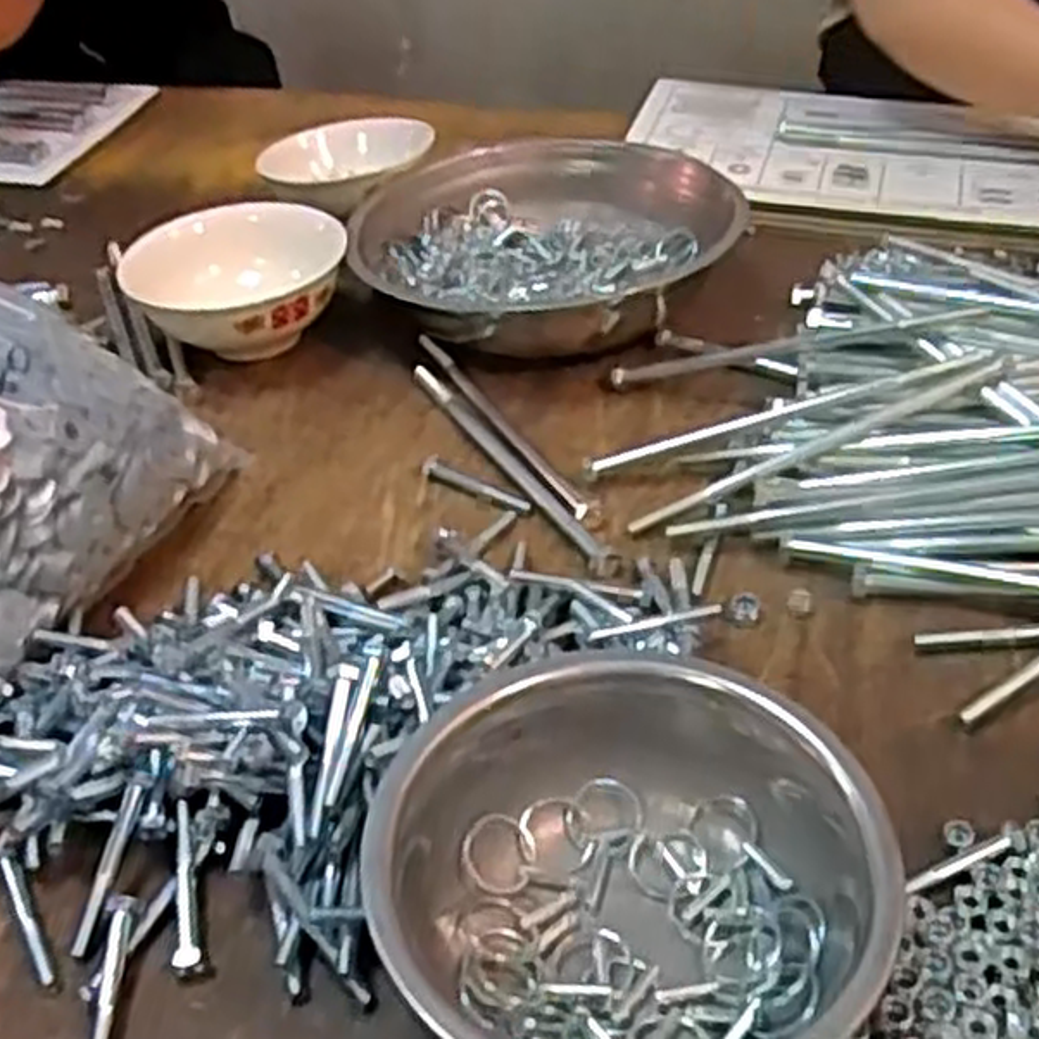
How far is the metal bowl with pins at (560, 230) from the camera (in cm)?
83.2
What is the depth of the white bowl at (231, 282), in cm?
79.7
